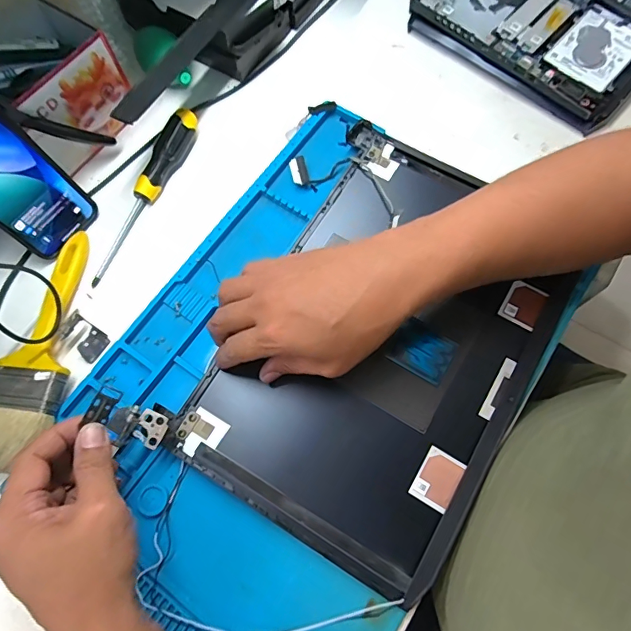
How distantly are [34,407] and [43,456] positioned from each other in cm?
8.1

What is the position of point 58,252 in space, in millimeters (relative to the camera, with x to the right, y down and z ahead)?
(-250, -61, 437)

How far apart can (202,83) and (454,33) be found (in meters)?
0.289

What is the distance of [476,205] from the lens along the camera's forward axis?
313 millimetres

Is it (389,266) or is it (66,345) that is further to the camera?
(66,345)

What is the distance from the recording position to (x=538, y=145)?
18.42 inches

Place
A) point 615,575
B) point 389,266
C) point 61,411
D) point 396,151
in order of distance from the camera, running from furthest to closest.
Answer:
point 396,151, point 61,411, point 389,266, point 615,575

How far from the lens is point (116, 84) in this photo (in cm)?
46.2

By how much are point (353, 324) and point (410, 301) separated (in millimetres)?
41

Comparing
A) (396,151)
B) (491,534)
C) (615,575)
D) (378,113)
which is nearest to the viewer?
(615,575)

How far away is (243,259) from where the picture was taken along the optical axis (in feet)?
1.427

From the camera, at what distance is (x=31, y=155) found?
396 mm

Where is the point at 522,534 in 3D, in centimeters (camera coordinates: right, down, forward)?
(13.8, 14.6, 30.0)

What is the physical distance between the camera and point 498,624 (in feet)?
0.894

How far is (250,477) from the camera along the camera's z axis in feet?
1.188

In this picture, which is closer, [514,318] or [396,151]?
[514,318]

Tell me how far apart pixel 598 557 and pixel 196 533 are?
0.916ft

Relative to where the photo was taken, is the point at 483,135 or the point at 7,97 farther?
the point at 483,135

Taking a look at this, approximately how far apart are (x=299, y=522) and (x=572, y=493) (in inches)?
7.62

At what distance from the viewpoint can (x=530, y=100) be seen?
0.483 meters

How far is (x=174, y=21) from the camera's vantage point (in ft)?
1.563

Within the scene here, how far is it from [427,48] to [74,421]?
52.3 cm

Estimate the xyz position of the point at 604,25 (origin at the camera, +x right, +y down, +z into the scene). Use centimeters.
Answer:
(30.8, -30.9, 48.1)
